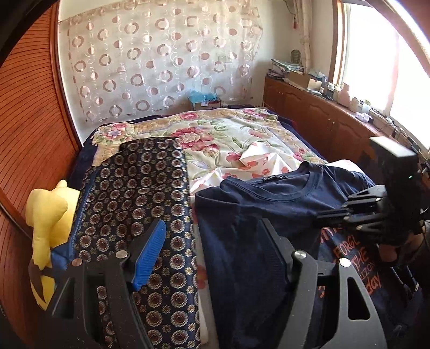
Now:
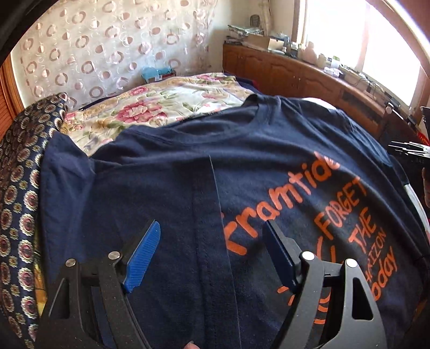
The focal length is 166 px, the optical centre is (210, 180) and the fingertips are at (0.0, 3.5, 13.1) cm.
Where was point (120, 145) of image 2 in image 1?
[228, 193]
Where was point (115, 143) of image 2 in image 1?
[224, 191]
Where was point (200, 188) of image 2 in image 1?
[275, 229]
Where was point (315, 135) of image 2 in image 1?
[341, 196]
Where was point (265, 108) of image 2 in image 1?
[313, 175]
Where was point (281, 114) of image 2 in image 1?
[322, 180]
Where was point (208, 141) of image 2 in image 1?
[282, 199]
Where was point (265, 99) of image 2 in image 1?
[313, 167]
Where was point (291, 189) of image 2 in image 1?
[323, 233]
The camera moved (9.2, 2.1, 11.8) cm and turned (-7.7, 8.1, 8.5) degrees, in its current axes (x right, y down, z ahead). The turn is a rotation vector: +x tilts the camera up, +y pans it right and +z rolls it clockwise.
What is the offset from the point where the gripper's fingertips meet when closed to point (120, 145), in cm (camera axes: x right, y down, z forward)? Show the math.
Match in image 1: (228, 193)
Lens distortion: too large to triangulate
Depth ≈ 16.8 cm
Right of the camera ≈ -10.3 cm
Down from the camera ≈ -4.1 cm
From the fingertips = (right, down, depth) - fingertips = (-10.3, -4.1, 16.8) - (0.0, 3.5, 13.1) = (-10.3, -7.6, 3.7) cm
Between the fingers? no
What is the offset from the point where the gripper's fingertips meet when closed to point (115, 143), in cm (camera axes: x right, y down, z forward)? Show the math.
Match in image 1: (224, 191)
Lens distortion: too large to triangulate
Depth ≈ 17.1 cm
Right of the camera ≈ -11.3 cm
Down from the camera ≈ -4.5 cm
From the fingertips = (right, down, depth) - fingertips = (-11.3, -4.5, 17.1) - (0.0, 3.5, 13.1) = (-11.3, -8.0, 4.0) cm
Between the fingers? no
